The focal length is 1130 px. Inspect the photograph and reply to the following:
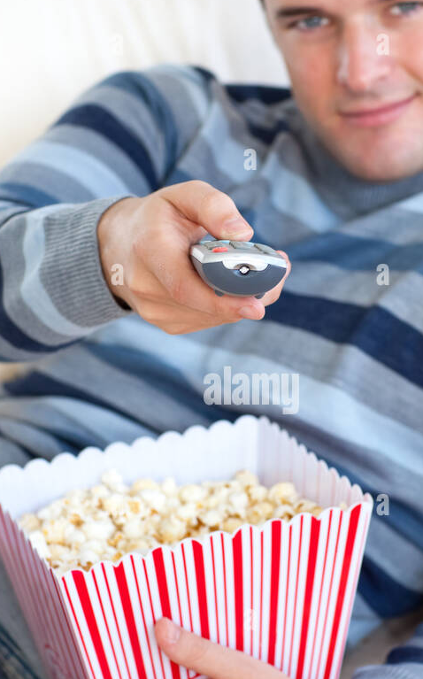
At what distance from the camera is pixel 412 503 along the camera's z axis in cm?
101

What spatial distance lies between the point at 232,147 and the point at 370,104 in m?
0.20

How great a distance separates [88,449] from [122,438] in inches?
7.7

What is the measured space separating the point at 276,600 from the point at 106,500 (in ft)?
0.49

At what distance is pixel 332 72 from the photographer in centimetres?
112

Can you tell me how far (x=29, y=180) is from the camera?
1099 millimetres

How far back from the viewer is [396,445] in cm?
102

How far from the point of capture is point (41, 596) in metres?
0.80

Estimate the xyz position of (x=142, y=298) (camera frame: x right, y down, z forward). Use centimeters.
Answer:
(-5, -3, 82)

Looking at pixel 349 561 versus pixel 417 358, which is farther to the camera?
pixel 417 358

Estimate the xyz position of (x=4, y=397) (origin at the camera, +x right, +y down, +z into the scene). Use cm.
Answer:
(-22, 6, 121)

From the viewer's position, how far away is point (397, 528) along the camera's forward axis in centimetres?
101

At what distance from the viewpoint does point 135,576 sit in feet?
2.37

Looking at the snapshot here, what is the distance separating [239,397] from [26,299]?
241 millimetres

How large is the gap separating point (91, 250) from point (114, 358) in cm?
28

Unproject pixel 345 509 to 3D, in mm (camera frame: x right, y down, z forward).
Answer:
(91, 115, 759)

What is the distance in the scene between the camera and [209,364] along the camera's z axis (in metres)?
1.09

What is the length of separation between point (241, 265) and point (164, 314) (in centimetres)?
15

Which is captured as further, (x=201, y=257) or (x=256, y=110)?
(x=256, y=110)

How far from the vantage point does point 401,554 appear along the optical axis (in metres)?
1.01

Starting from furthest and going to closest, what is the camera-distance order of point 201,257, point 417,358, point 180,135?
point 180,135 > point 417,358 > point 201,257

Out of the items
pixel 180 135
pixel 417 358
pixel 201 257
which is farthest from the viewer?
pixel 180 135
